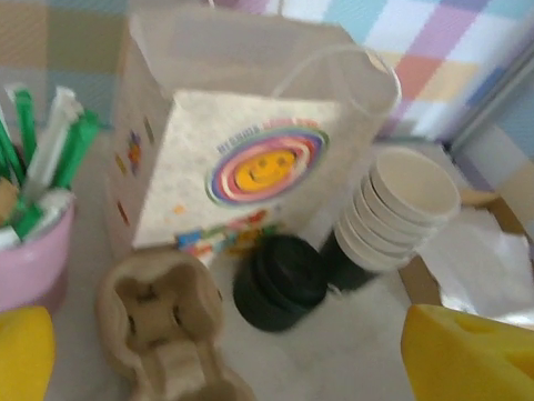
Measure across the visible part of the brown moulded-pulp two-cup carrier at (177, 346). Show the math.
Physical span ≈ 9.4 cm
Opposite edges: (111, 364), (219, 335)
Span in the image = √((219 - 111)² + (364 - 335)²) = 112 px
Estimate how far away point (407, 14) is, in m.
0.63
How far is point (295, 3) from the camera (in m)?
0.57
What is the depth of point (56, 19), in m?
0.51
